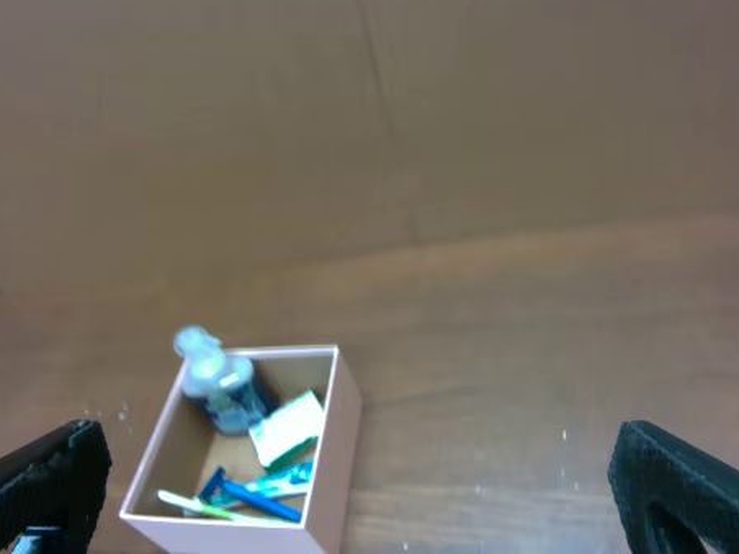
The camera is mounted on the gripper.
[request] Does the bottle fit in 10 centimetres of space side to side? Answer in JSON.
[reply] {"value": true}
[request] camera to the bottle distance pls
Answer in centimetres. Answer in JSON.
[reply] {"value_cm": 57.2}
